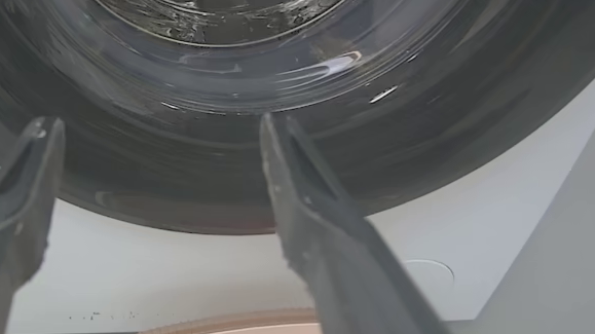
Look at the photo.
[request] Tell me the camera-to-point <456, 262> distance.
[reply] about 56.5 cm
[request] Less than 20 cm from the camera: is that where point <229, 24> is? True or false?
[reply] false
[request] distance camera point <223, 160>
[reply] about 37.4 cm
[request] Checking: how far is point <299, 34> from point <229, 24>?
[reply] about 5.6 cm
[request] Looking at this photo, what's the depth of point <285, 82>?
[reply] about 39.2 cm
